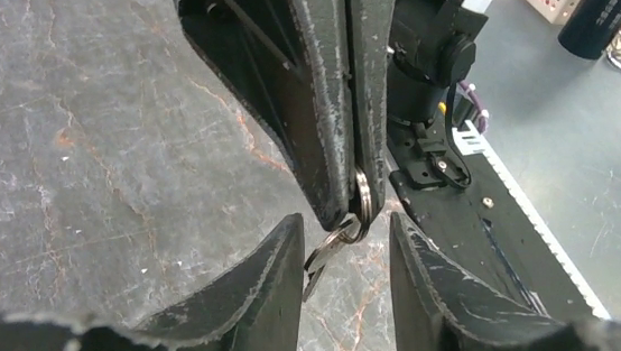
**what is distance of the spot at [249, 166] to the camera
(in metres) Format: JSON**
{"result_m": 0.429}

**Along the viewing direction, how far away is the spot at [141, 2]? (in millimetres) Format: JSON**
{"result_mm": 560}

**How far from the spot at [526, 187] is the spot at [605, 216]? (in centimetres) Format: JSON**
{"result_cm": 8.6}

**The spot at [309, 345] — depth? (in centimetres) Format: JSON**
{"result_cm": 33.4}

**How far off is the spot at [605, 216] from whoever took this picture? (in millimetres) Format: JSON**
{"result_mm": 468}

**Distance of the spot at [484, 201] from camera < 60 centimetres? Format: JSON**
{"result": true}

